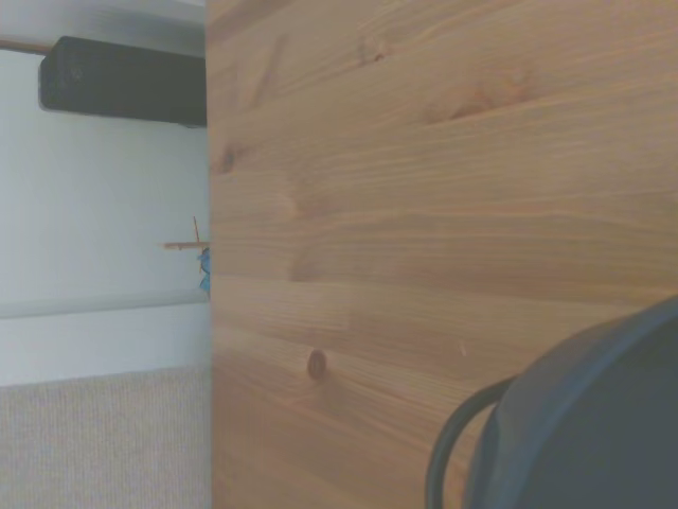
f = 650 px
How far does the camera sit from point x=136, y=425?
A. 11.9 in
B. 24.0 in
B.
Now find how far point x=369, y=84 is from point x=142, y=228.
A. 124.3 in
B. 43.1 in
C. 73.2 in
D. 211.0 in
C.
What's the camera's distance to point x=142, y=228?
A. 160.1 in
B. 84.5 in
B.
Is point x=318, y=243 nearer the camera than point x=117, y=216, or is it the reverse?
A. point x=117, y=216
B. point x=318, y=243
B.
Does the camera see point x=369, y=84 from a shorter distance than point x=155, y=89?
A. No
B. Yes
B.
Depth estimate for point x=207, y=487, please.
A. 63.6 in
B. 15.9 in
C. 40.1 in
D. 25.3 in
D.
